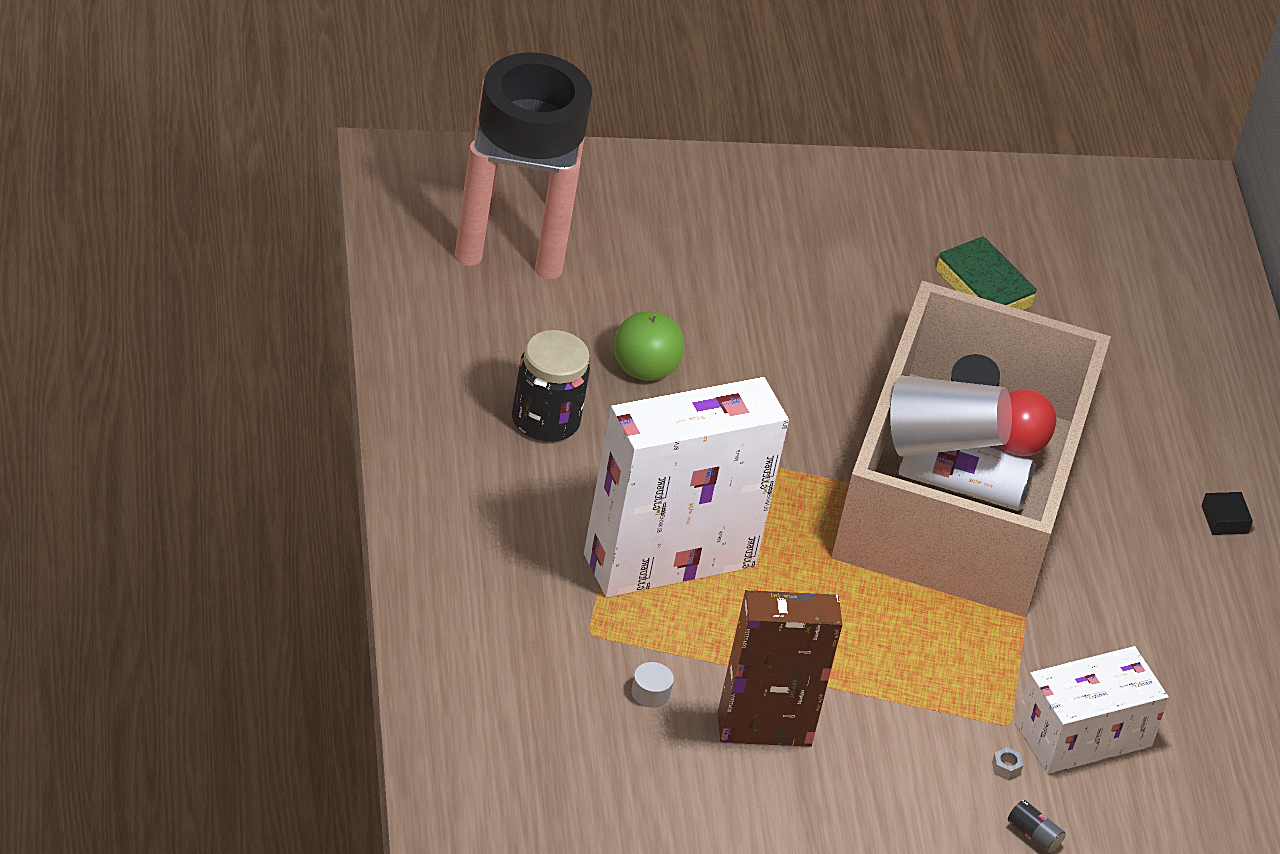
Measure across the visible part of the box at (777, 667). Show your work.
True size ~ 9.5 cm
Opposite edges: (730, 657), (827, 679)
Size in the image = sqrt((827 - 730)**2 + (679 - 657)**2) = 99 px
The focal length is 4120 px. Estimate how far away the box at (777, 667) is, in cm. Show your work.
Depth = focal length * true size / size in the image = 4120 * 9.5 / 99 = 395.4 cm
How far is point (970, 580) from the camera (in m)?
4.038
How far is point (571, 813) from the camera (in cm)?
379.5
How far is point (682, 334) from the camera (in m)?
4.202
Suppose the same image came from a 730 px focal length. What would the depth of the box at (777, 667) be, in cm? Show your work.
Depth = focal length * true size / size in the image = 730 * 9.5 / 99 = 70.1 cm
